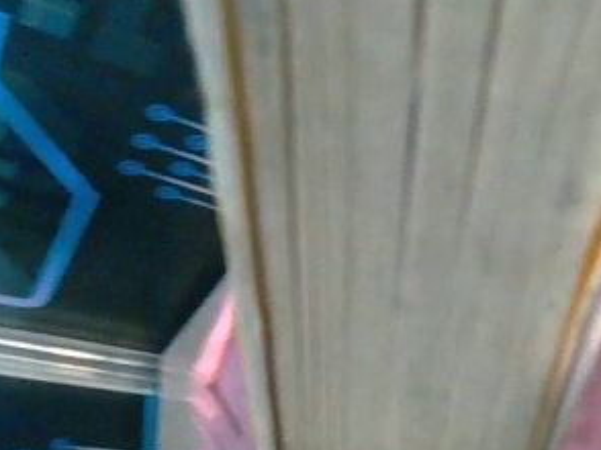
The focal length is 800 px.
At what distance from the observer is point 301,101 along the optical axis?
48mm

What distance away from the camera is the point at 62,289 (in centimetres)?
86.5

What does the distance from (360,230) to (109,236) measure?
0.763 metres

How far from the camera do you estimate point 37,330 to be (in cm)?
93.1

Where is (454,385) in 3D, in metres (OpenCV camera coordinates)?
(0.010, 0.010, 0.050)

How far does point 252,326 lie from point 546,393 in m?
0.019

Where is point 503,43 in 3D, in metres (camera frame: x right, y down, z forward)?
(0.012, -0.011, 0.048)

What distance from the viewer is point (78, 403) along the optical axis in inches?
37.02

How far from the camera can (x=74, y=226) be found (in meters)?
0.777

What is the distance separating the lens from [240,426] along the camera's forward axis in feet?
1.730

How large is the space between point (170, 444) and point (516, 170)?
847mm

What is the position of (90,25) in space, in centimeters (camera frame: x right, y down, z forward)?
(-14.4, -13.7, 59.2)

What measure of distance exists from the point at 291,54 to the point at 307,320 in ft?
0.052

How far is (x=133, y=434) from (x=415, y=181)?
3.134 ft

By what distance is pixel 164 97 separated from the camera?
0.645 m

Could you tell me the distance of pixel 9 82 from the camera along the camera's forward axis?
2.081ft

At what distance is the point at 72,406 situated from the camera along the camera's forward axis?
0.937 metres
